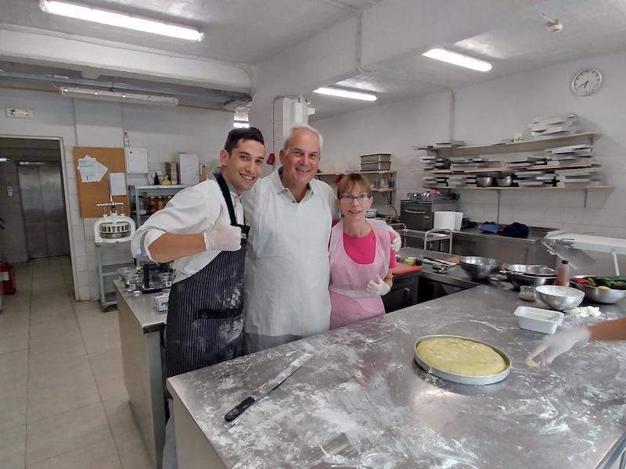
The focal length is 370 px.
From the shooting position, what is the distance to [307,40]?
3.88 metres

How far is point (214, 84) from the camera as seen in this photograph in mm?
4531

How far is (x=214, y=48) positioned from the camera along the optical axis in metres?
4.10

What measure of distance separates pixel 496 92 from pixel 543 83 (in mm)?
588

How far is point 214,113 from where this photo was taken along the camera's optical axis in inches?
239

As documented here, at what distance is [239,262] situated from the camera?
1.59 meters

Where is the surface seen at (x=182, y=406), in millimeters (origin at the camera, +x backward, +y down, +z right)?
(-1111, 519, -394)

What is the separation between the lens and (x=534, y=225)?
15.6 ft

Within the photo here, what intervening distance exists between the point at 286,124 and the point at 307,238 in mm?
2962

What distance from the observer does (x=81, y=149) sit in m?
5.03

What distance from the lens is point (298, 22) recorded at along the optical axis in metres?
3.45

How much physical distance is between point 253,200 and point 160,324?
774mm

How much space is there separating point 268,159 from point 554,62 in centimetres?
356

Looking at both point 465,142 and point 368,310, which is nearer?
point 368,310

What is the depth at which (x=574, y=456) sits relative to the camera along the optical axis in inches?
35.2

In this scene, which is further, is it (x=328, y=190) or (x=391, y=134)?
(x=391, y=134)

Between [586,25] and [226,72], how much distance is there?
3.75 metres

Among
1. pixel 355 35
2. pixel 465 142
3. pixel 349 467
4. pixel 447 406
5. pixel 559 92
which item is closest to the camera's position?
pixel 349 467

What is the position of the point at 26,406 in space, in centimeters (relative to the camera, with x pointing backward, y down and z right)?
(-274, 129, -213)

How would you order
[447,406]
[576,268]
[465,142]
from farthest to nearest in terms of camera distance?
[465,142] > [576,268] > [447,406]

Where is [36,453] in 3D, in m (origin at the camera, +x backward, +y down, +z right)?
(-2.27, 1.35, -1.70)

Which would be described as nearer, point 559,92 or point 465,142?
point 559,92

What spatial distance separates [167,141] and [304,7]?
3420 mm
